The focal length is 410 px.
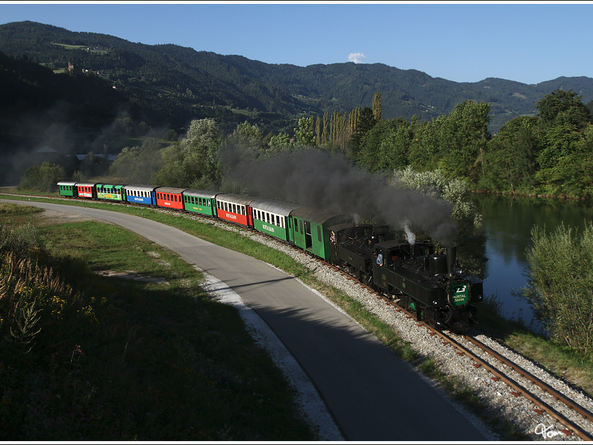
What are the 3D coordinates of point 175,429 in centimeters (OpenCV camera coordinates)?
(-234, 399, 793)

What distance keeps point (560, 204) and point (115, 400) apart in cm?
5649

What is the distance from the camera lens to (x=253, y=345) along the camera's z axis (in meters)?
14.0

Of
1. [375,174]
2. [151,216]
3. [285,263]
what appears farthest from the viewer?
[151,216]

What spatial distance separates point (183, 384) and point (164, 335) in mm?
3509

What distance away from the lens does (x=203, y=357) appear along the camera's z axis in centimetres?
1227

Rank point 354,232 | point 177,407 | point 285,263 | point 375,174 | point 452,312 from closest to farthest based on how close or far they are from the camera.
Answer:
1. point 177,407
2. point 452,312
3. point 354,232
4. point 285,263
5. point 375,174

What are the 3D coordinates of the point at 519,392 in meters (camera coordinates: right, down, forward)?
(5.73, 4.37, 10.68)

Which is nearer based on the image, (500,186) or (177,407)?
(177,407)

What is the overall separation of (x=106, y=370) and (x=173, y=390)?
1528 mm

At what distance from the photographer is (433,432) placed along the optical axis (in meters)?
9.39

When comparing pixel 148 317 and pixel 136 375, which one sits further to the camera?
pixel 148 317

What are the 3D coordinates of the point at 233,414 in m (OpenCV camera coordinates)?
(-1.44, 4.40, 9.44)

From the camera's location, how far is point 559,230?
72.4 ft

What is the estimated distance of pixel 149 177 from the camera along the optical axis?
2605 inches

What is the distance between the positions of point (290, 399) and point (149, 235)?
24.6m

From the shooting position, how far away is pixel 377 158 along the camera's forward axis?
262 ft

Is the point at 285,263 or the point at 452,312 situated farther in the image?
the point at 285,263

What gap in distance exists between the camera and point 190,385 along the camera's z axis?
978 centimetres

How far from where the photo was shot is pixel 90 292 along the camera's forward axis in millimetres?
13647

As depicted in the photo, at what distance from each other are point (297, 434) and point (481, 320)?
39.5ft

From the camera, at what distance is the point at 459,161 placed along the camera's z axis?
226 ft

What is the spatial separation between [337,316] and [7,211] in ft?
126
